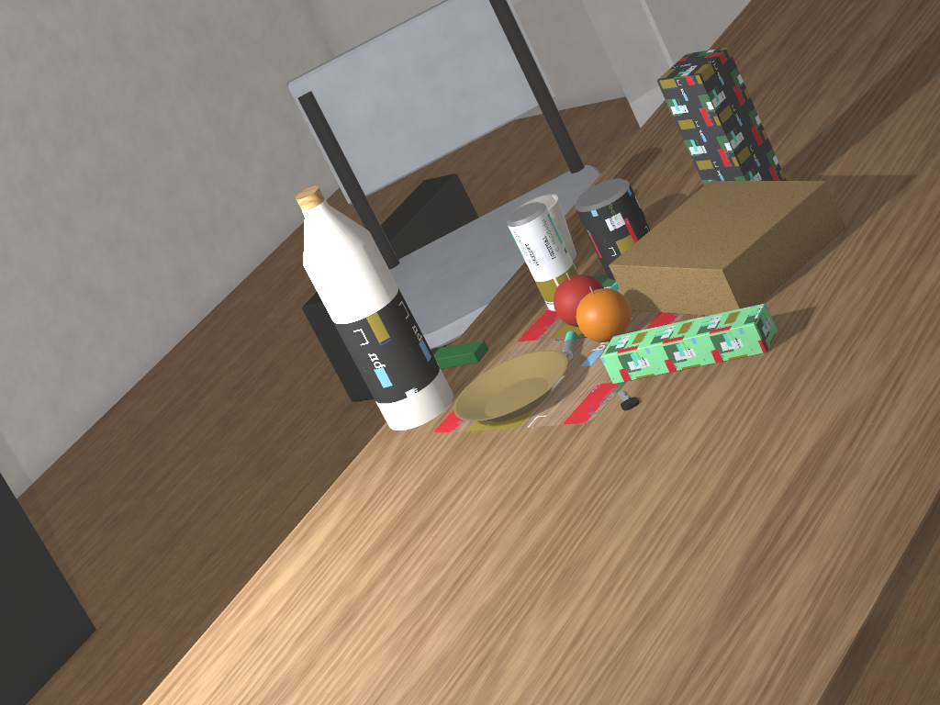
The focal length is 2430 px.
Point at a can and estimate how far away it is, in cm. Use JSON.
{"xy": [611, 219], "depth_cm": 298.9}
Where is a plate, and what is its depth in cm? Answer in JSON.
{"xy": [511, 387], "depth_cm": 289.3}
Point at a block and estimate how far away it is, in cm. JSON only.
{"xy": [461, 354], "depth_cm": 301.9}
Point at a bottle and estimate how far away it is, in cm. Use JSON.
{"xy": [371, 316], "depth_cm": 286.9}
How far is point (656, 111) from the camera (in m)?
3.520
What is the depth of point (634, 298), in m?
2.923
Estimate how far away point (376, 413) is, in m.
5.090
